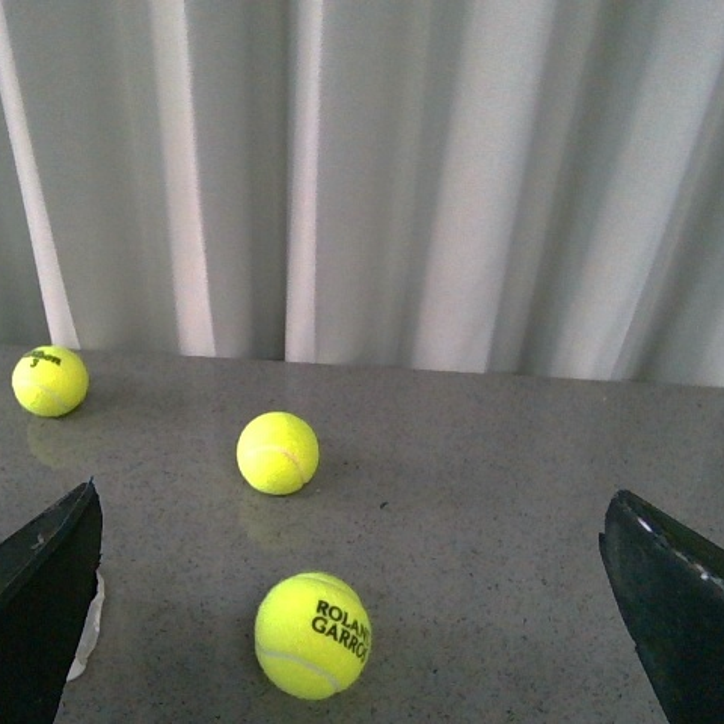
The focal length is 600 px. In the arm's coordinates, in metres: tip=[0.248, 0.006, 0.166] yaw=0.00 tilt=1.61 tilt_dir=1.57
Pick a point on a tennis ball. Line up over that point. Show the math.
Tennis ball: at (314, 634)
Spot straight below the gripper: below the picture
Gap right in the picture ≈ 0.000 m
Gap up in the picture ≈ 0.145 m
Picture right, in the arm's axes = (cos(yaw), sin(yaw)) = (cos(0.00), sin(0.00)) = (1.000, 0.000)
Picture up, in the arm's axes = (-sin(yaw), cos(yaw)) = (0.000, 1.000)
Move = gap right × picture right + gap up × picture up = 0.000 × (1.000, 0.000) + 0.145 × (0.000, 1.000) = (0.000, 0.145) m
Target = tip + move = (0.248, 0.006) + (0.000, 0.145) = (0.248, 0.151) m
Length of the move = √(0.000² + 0.145²) = 0.145 m
Lined up to begin with (within 0.02 m)? 0.145 ≥ 0.02, so no
